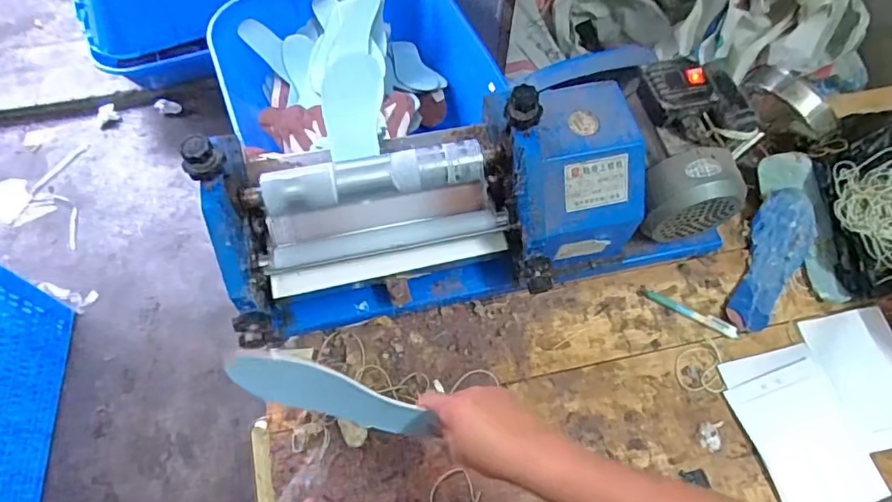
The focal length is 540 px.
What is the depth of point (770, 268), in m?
0.770
